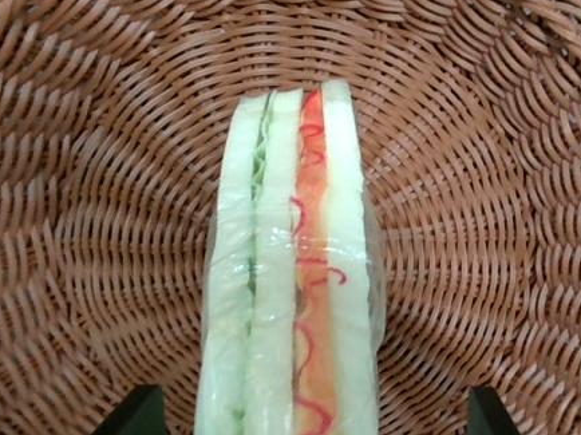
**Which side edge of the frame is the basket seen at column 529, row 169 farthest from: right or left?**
left

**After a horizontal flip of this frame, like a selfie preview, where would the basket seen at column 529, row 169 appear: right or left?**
left

